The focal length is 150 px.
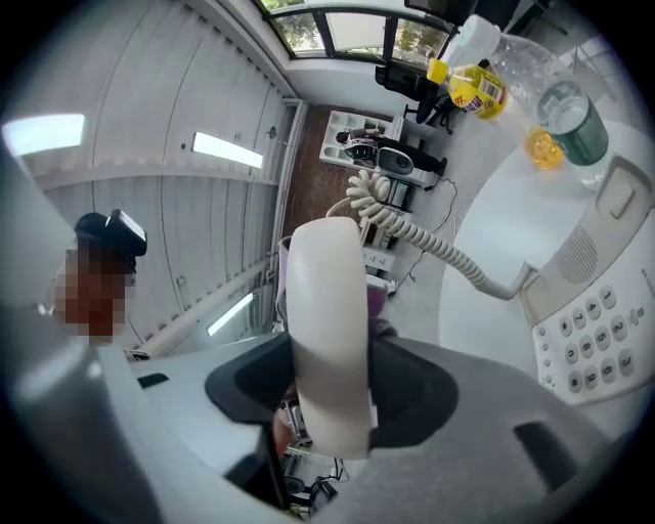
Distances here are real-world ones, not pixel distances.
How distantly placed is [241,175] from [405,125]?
288.8 cm

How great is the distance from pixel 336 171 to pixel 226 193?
2.174 meters

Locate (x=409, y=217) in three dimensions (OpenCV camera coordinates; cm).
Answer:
(146.8, -78.0, 256.3)

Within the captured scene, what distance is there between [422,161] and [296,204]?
8.819 feet

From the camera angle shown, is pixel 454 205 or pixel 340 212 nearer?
pixel 454 205

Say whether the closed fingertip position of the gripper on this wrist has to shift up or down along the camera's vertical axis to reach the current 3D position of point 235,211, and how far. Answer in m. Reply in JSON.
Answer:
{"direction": "up", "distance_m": 0.927}

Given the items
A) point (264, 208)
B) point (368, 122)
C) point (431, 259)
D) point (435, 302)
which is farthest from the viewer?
point (264, 208)

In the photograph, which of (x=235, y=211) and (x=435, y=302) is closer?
(x=435, y=302)

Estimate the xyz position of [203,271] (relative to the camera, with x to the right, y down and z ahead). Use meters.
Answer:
(-2.021, 0.185, 2.059)

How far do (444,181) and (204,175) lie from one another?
9.665 ft

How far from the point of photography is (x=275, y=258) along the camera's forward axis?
3.785m

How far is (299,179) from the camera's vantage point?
322.3 cm

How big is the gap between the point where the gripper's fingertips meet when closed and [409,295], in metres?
2.068

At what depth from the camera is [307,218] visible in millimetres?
3521

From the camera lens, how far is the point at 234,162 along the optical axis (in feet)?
6.428

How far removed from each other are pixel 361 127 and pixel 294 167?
5.478ft

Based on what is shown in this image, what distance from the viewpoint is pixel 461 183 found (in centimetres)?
121.7

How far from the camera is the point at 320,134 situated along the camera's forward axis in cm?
277.8

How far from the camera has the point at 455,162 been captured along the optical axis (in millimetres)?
1328

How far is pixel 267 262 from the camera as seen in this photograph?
13.000ft

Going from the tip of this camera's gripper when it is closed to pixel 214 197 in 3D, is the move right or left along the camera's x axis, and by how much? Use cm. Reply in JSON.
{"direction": "left", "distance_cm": 168.4}

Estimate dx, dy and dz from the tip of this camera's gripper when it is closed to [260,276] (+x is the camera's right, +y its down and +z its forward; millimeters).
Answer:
(-1849, 396, 3825)

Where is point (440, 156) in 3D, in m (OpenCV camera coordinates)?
(1.635, -1.533, 1.708)

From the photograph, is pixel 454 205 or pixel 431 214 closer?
pixel 454 205

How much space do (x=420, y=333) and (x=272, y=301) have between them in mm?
4319

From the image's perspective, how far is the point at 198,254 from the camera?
1881 mm

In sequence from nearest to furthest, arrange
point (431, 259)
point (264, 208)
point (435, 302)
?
point (435, 302) → point (431, 259) → point (264, 208)
